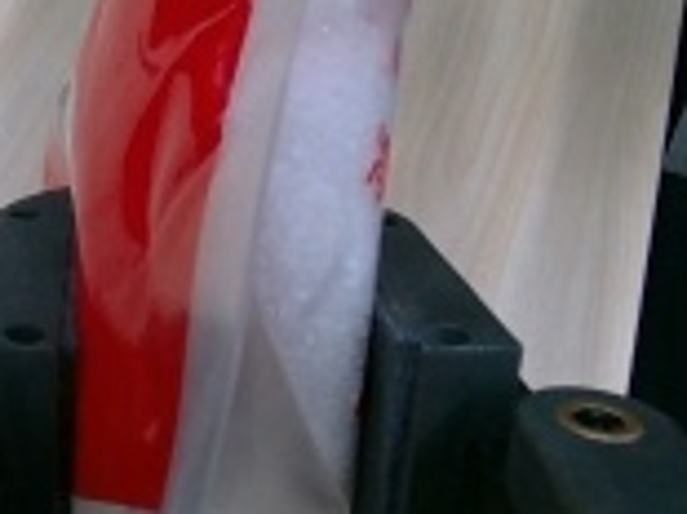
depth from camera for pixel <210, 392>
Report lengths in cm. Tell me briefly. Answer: 8.5 centimeters from the camera.
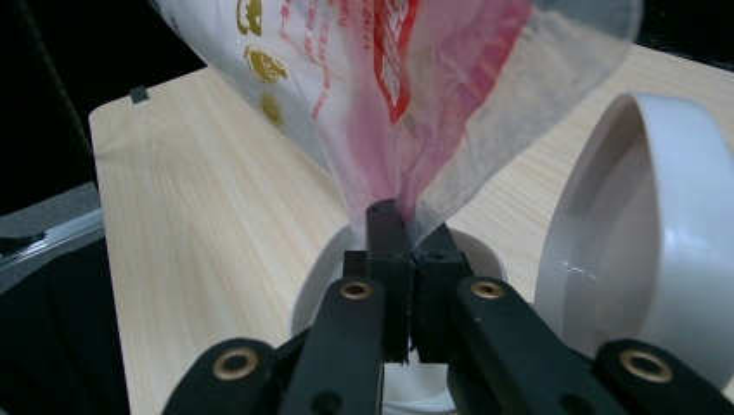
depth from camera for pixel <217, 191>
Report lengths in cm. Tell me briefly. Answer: 35.0 centimeters from the camera.
